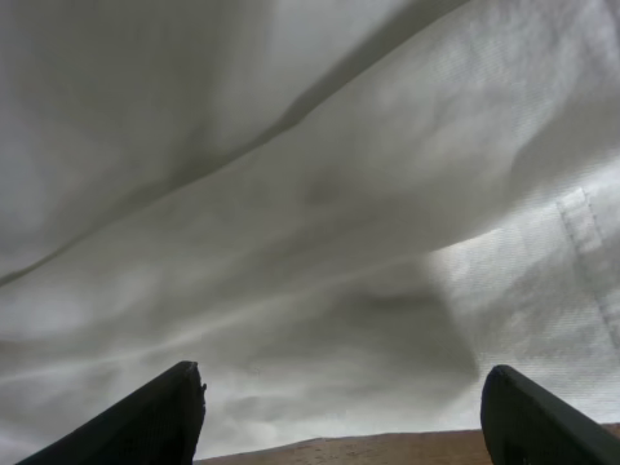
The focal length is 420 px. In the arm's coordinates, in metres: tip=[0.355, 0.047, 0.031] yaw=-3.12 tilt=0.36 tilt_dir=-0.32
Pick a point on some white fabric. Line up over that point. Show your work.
White fabric: at (494, 213)
Where the gripper would land: (387, 303)
Offset right in the image ≈ 0.029 m
Offset up in the image ≈ 0.032 m
Image right, in the arm's axes = (cos(yaw), sin(yaw)) = (cos(-3.12), sin(-3.12)) = (-1.000, -0.022)
Image up, in the arm's axes = (-sin(yaw), cos(yaw)) = (0.022, -1.000)
Move = offset right × image right + offset up × image up = 0.029 × (-1.000, -0.022) + 0.032 × (0.022, -1.000) = (-0.028, -0.033) m
Goal = tip + move = (0.355, 0.047) + (-0.028, -0.033) = (0.327, 0.014) m
Distance to move = √((-0.028)² + (-0.033)²) = 0.043 m
Lined up already (within 0.02 m)? 0.043 ≥ 0.02, so no
